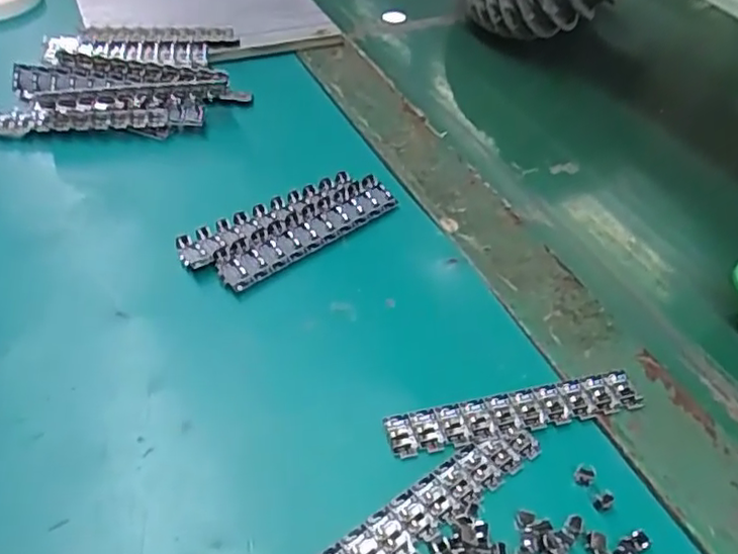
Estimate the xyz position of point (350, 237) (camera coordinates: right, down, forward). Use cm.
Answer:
(-1.0, -2.1, 34.1)

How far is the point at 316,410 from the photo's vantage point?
26.2cm

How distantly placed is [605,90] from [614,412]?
40.7 centimetres

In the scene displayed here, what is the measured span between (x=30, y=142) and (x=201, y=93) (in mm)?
104

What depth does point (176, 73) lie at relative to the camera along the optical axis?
42.3cm

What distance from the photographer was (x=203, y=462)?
244 mm

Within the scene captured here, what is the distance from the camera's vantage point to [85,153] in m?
0.381

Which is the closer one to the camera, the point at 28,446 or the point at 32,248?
the point at 28,446

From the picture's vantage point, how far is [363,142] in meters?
0.413

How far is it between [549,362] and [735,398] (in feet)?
0.277

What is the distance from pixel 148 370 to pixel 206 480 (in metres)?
0.058

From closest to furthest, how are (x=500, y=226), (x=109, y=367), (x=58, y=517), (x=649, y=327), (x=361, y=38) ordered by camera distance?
(x=58, y=517), (x=109, y=367), (x=649, y=327), (x=500, y=226), (x=361, y=38)

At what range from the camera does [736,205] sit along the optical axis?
2.182 feet

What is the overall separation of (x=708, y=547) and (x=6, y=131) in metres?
0.410

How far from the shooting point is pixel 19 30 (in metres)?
0.490

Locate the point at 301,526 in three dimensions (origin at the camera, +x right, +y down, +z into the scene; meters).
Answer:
(-0.024, 0.087, 0.226)

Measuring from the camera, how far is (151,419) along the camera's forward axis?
0.254 meters

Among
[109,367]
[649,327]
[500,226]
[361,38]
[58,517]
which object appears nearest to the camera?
[58,517]

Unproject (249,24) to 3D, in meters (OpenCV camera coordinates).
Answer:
(-0.100, -0.211, 0.540)

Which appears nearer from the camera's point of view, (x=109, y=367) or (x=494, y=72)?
(x=109, y=367)

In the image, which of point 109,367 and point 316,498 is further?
point 109,367

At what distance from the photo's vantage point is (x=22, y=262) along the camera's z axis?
32.6cm

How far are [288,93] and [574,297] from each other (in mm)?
253
